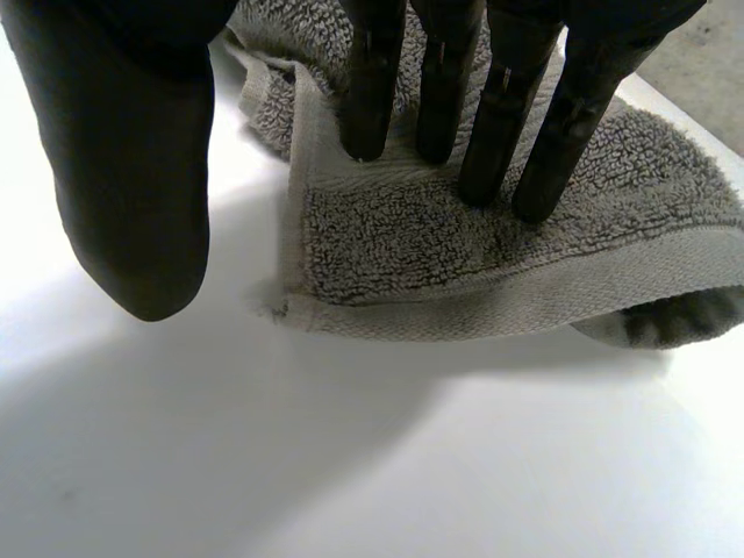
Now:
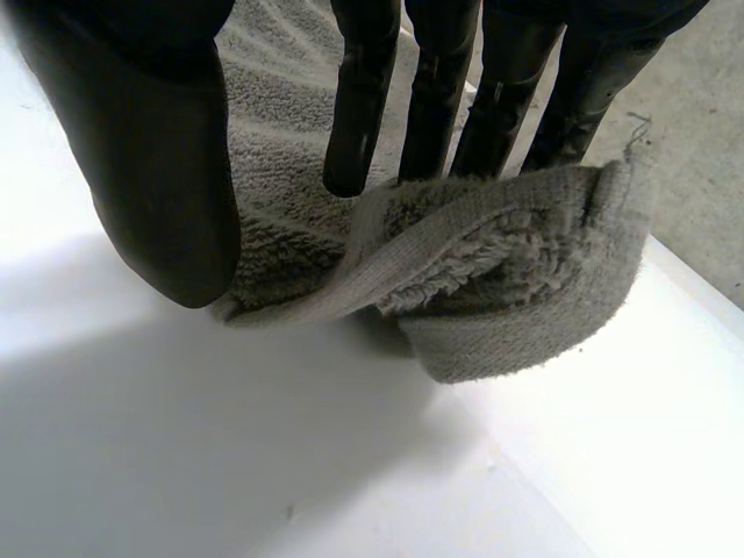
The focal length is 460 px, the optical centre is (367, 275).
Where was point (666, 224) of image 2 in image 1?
[719, 116]
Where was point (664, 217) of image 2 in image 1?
[717, 109]
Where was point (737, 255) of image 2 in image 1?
out of view
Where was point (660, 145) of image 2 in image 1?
[720, 32]
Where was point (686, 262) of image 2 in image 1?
[737, 152]
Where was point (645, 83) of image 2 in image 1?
out of view
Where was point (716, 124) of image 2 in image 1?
out of view
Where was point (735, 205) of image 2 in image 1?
out of view
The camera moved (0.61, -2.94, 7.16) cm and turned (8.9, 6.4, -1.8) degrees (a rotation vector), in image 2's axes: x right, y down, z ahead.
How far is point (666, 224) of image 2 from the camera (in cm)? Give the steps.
In image 1: (719, 116)
Lens distortion: small
With the camera's turn undone = (719, 116) rotated by (-8.9, -6.4, 1.8) degrees = (636, 210)
Parallax in x = 636 - 666 = -30 px
Pixels from centre = 636 - 367 = 269 px
Depth = (focal length · move right - pixels from centre · move ahead) / parallax = (460 · 0.61 - 269 · 7.16) / (-30) = (280.6 - 1926.04) / (-30) = -1645.44 / (-30) = 54.8 cm
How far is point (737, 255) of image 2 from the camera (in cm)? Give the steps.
In image 1: out of view, so can't triangulate
Depth ≈ 52.0 cm
